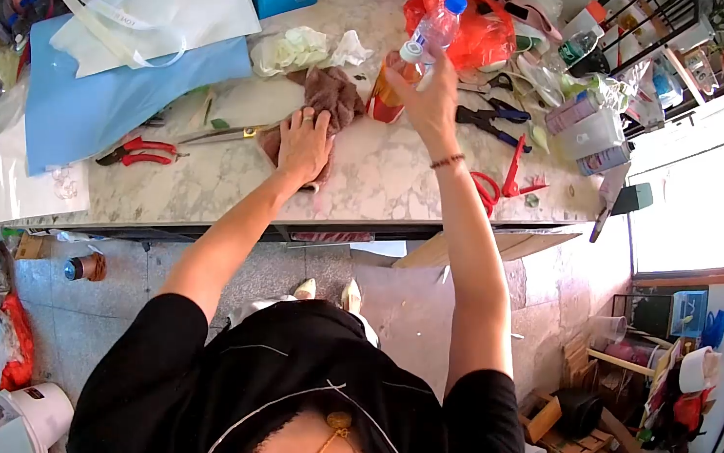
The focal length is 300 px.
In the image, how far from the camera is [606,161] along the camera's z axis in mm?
535

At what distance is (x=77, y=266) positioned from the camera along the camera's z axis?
37.07 inches

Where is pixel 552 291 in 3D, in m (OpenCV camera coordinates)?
(1.216, 0.402, 1.591)

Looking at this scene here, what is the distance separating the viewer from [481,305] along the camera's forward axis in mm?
322

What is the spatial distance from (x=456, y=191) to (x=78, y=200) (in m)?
0.660

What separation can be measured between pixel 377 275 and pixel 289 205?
3.268 feet

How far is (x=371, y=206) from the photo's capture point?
1.674 ft

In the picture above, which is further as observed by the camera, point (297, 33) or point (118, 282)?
point (118, 282)

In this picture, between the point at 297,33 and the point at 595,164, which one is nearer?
the point at 297,33

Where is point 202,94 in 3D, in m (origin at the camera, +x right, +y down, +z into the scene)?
(-0.296, -0.254, 0.472)

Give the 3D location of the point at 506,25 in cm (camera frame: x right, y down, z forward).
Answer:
(36.3, -48.5, 54.9)

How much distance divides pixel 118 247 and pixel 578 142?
1.824 m

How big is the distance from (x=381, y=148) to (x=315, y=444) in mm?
470

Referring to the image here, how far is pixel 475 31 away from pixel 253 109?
517 mm

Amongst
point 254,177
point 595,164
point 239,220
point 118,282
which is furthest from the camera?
point 118,282

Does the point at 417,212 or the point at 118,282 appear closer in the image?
the point at 417,212

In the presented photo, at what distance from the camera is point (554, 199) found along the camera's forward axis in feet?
1.954

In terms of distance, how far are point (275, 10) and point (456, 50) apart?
395mm

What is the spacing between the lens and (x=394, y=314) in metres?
1.395

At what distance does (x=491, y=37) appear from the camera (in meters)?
0.545

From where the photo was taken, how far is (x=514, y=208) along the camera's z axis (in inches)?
22.17

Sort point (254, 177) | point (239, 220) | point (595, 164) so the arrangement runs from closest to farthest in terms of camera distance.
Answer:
point (239, 220)
point (254, 177)
point (595, 164)

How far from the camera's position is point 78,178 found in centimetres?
38.9
